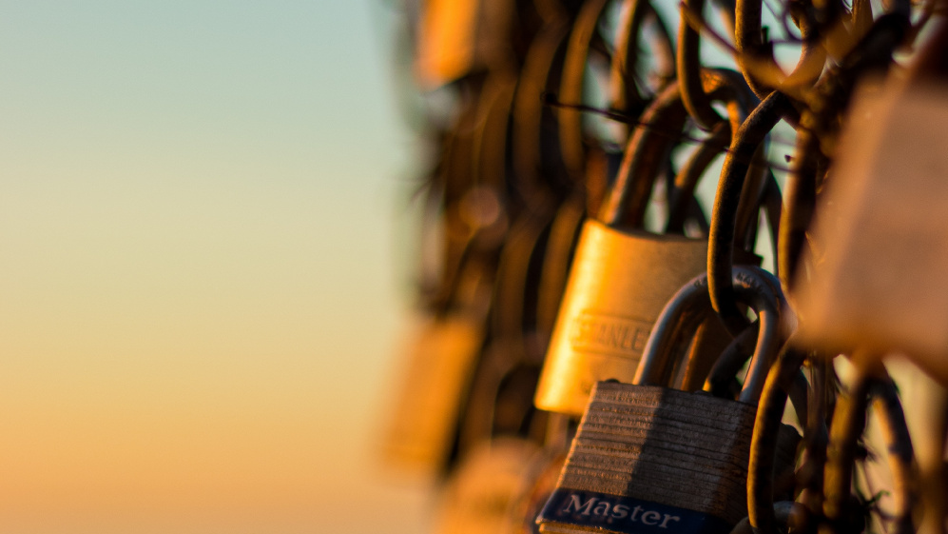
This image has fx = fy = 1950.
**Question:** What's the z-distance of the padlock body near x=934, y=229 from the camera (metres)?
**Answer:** About 0.260 m

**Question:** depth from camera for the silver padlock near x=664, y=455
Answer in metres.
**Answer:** About 0.375 m

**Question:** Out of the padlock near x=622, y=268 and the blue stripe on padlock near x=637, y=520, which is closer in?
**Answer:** The blue stripe on padlock

